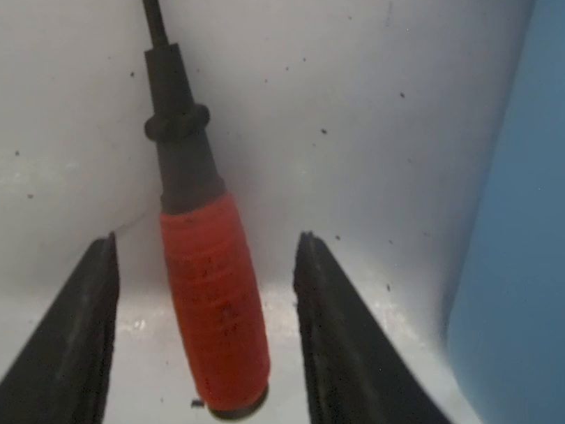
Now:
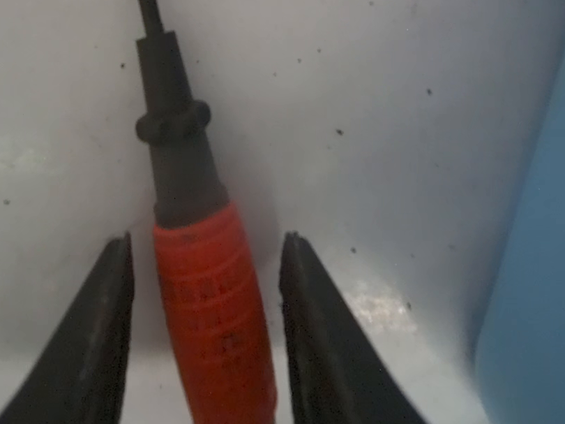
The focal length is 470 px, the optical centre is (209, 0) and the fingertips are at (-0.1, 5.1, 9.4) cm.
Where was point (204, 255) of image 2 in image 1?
[204, 237]
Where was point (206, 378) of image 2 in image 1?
[207, 344]
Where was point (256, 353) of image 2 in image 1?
[250, 323]
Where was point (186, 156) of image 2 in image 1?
[188, 152]
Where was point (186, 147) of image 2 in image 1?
[188, 144]
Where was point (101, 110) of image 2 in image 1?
[113, 113]
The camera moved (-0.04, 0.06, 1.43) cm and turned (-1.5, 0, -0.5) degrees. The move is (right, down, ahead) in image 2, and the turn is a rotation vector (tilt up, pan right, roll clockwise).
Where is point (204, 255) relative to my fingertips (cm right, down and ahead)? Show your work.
In image 1: (204, 237)
Lens distortion: small
Without the rotation = (204, 237) rotated by (1.5, 0, 0.5) degrees = (202, 222)
Disparity in y = 222 - 255 = -33 px
Pixels from centre = 222 - 0 = 222 px
Depth = (focal length * move down - pixels from centre * move ahead) / disparity = (470 * 0.06 - 222 * 1.43) / (-33) = (28.2 - 317.46) / (-33) = -289.26 / (-33) = 8.8 cm
Right of the camera: about -0.1 cm
Down from the camera: about 4.5 cm
From the fingertips = (right, down, depth) - fingertips = (-0.1, 4.5, 8.8) - (-0.1, 5.1, 9.4) = (0.0, -0.6, -0.6) cm
Between the fingers? yes
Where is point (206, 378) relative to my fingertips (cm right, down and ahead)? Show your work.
In image 1: (207, 344)
Lens distortion: small
Without the rotation = (207, 344) rotated by (1.5, 0, 0.5) degrees = (204, 325)
Disparity in y = 325 - 378 = -53 px
Pixels from centre = 325 - 0 = 325 px
Depth = (focal length * move down - pixels from centre * move ahead) / disparity = (470 * 0.06 - 325 * 1.43) / (-53) = (28.2 - 464.75) / (-53) = -436.55 / (-53) = 8.2 cm
Right of the camera: about -0.1 cm
Down from the camera: about 6.2 cm
From the fingertips = (right, down, depth) - fingertips = (-0.1, 6.2, 8.2) - (-0.1, 5.1, 9.4) = (0.0, 1.1, -1.2) cm
Between the fingers? yes
